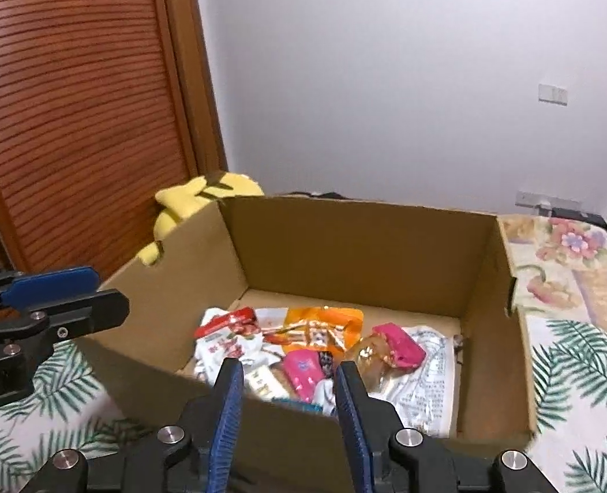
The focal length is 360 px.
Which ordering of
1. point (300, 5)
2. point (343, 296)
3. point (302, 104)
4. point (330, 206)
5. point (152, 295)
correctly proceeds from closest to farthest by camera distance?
point (152, 295) < point (330, 206) < point (343, 296) < point (300, 5) < point (302, 104)

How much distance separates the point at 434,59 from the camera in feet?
5.078

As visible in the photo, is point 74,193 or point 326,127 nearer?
point 74,193

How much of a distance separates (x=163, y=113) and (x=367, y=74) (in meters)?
1.155

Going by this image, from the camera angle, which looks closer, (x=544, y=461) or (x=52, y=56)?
(x=544, y=461)

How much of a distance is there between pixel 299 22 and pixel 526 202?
62.65 inches

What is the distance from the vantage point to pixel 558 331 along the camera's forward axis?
1.016ft

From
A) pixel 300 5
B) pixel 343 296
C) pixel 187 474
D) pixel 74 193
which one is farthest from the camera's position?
pixel 300 5

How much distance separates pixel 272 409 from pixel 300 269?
0.257 meters

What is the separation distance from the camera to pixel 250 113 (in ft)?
6.758

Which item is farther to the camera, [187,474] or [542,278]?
[542,278]

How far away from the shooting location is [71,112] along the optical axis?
70.9cm

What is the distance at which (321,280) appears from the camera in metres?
0.399

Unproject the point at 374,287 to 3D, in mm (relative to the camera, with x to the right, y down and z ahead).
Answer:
(77, 44, 378)

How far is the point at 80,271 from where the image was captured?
0.171 metres

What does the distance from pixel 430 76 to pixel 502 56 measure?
0.413 metres

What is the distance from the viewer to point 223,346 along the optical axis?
329mm

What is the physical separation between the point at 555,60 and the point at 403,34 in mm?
814

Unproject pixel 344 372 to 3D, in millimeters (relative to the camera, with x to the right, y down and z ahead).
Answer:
(14, 41, 111)

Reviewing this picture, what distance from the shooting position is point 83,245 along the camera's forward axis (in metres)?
0.797

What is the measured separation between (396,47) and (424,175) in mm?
723

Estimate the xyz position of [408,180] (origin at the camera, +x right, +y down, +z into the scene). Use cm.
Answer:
(59.3, -37.8, 193.8)

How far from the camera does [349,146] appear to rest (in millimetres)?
1960
